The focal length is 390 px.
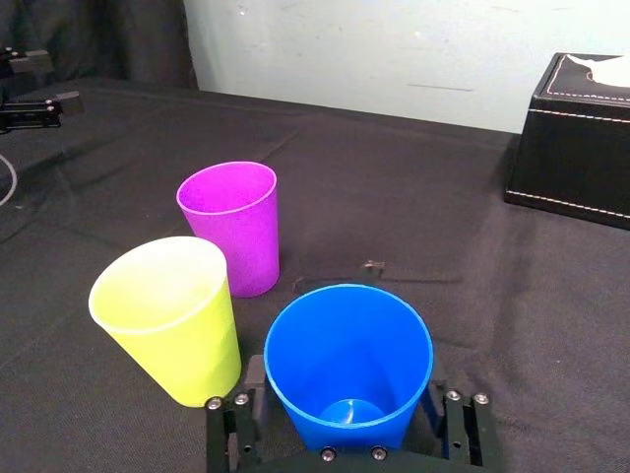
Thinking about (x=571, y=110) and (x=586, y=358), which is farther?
(x=571, y=110)

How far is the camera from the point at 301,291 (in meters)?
0.282

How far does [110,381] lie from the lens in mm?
236

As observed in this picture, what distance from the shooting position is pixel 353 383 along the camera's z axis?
192 mm

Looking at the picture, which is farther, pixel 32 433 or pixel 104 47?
pixel 104 47

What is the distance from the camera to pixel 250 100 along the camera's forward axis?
599 millimetres

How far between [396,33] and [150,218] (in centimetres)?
56.8

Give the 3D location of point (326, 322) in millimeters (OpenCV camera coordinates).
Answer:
(3, 36, 176)

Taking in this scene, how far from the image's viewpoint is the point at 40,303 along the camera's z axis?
11.53 inches

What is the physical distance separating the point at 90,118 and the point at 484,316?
2.052 ft

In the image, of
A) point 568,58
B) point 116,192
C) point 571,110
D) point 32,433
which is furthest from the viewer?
point 116,192

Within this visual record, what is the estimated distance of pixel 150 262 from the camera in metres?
0.205

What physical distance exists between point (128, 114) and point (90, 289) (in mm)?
393

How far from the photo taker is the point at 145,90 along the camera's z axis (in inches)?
26.96

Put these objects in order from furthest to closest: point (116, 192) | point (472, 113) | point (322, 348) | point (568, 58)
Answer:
1. point (472, 113)
2. point (116, 192)
3. point (568, 58)
4. point (322, 348)

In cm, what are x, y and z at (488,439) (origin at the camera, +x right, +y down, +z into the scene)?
(6.0, 7.0, 13.7)

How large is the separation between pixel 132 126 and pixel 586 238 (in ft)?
1.855

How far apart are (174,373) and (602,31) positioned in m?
0.699

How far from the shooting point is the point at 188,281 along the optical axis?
217mm

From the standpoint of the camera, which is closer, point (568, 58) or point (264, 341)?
point (264, 341)

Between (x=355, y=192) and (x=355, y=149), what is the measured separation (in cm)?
9.2

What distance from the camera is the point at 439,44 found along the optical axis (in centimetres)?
67.0

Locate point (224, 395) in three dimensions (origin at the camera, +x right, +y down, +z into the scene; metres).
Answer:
(-0.054, 0.088, 0.222)
